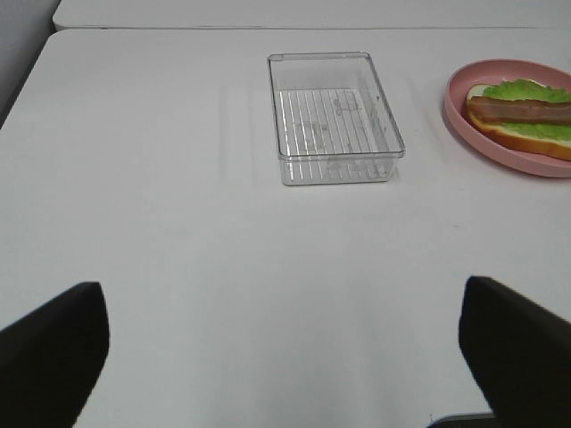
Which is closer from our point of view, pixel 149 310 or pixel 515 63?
pixel 149 310

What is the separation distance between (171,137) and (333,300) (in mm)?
275

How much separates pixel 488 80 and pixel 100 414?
23.11 inches

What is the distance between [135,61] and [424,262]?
0.472 m

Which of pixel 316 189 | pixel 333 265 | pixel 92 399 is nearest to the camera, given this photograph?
pixel 92 399

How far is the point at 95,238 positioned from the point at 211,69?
299 mm

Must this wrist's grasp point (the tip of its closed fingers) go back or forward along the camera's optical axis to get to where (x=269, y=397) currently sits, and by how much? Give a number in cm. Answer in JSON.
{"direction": "forward", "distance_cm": 21.7}

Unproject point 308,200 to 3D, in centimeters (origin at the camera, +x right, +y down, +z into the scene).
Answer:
(2.6, 0.6, 46.8)

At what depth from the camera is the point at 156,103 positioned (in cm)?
56.5

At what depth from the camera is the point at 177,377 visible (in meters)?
0.345

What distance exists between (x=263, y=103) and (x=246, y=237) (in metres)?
0.212

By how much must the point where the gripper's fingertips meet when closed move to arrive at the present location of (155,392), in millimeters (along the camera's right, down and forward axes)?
(-97, 119, 217)

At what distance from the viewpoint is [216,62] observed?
62.8 cm

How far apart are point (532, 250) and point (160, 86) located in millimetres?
477

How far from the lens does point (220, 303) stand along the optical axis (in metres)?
0.387

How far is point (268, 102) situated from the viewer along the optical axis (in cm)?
57.5

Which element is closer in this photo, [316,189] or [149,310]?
[149,310]

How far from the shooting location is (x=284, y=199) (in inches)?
18.43

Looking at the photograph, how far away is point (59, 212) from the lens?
447mm

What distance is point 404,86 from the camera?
0.605m

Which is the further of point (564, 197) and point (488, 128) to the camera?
point (488, 128)

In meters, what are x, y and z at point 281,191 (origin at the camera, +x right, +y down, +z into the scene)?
(-0.002, -0.004, 0.475)

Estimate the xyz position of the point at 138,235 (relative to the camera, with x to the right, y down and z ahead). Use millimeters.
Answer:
(-141, 40, 431)

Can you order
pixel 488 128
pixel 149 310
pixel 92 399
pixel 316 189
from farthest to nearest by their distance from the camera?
pixel 488 128 → pixel 316 189 → pixel 149 310 → pixel 92 399

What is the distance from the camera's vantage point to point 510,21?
0.724 metres

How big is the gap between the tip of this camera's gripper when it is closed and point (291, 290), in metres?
0.282

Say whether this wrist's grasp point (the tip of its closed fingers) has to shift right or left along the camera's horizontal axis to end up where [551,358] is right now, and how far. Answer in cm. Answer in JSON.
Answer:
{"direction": "right", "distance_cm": 5.2}
